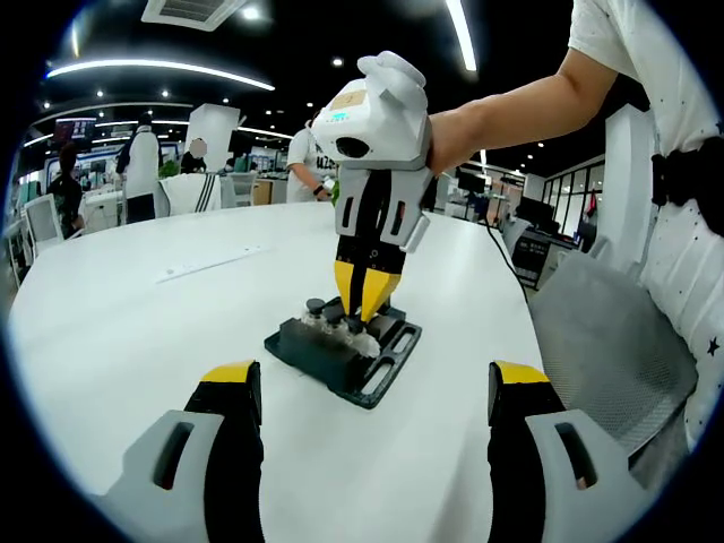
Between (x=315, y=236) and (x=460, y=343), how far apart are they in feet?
1.877

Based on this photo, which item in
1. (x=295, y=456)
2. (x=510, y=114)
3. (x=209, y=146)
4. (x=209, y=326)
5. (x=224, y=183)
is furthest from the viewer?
(x=209, y=146)

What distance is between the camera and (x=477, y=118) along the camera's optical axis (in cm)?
17.2

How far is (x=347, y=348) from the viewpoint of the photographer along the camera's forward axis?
20.4 cm

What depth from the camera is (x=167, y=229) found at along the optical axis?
606mm

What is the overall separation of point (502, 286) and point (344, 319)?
1.638ft

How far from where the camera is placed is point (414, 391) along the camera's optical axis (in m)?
0.220

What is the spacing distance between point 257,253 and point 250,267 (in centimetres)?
8.6

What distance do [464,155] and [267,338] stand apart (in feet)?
0.917

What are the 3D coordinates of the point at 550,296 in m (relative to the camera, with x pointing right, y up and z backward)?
(0.344, -0.064, -0.364)

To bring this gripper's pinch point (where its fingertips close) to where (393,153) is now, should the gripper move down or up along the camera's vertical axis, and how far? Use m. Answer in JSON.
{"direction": "up", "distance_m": 0.133}

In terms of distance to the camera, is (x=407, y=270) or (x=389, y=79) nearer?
(x=389, y=79)

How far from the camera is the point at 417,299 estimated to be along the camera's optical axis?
0.433 meters

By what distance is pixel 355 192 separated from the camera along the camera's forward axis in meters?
0.196

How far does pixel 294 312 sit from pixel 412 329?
168 millimetres

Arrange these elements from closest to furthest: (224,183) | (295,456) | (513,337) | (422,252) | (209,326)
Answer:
(295,456) < (209,326) < (513,337) < (422,252) < (224,183)

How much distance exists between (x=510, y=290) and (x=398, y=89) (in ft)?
1.901

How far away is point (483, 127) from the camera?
0.175 meters

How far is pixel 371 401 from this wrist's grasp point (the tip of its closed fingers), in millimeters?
102

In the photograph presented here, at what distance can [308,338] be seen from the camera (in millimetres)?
211

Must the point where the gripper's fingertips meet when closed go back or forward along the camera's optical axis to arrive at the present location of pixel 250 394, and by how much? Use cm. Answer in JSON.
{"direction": "back", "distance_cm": 4.0}

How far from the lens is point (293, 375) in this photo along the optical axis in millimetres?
216

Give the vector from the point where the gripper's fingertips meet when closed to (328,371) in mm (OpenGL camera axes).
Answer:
(-42, -39, -83)

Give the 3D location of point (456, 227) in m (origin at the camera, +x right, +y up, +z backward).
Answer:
(0.545, 0.231, -1.459)

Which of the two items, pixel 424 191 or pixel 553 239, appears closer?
pixel 424 191

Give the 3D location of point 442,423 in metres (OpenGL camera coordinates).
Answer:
(0.067, -0.150, -0.181)

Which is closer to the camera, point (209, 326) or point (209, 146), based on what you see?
point (209, 326)
